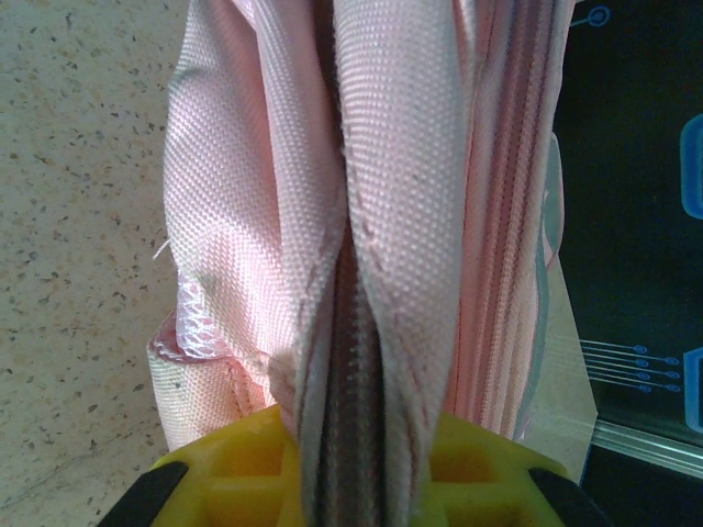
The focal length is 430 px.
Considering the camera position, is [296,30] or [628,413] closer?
[296,30]

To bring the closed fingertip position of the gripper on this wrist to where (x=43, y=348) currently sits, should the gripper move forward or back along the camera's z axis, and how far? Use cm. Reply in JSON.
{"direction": "forward", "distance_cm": 6.8}

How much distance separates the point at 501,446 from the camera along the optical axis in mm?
69

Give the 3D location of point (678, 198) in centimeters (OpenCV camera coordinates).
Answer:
(35.6, -7.0, 46.0)

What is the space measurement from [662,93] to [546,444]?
0.476 m

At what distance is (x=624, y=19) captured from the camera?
1.217 ft

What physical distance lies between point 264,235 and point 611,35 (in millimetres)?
442

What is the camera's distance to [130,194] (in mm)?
181

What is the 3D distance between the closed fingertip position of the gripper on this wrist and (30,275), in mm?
140

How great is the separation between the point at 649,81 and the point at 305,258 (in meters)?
0.466

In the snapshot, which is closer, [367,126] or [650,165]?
[367,126]

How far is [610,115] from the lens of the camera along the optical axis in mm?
434

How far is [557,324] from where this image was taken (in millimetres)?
616

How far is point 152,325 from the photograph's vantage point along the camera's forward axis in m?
0.192

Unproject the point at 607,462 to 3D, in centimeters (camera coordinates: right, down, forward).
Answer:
(50.2, 39.2, 82.8)

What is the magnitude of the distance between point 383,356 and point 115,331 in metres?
0.158

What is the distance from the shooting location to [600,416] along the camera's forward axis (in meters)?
0.846

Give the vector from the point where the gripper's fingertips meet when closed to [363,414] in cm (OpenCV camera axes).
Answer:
(0.0, -1.1, -2.9)

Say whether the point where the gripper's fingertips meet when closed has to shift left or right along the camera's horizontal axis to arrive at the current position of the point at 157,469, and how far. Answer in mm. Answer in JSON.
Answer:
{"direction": "left", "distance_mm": 30}

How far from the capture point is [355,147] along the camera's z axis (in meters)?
0.069

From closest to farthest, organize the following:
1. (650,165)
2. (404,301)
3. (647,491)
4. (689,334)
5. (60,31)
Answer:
(404,301) → (60,31) → (650,165) → (689,334) → (647,491)

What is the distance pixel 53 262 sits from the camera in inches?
6.40

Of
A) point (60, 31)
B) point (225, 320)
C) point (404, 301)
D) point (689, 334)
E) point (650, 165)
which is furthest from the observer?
point (689, 334)

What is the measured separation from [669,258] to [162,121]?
1.901ft

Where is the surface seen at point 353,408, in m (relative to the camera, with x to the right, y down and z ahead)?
(0.000, 0.022, 0.064)

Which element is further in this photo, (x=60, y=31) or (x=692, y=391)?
(x=692, y=391)

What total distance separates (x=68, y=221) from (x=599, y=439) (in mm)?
984
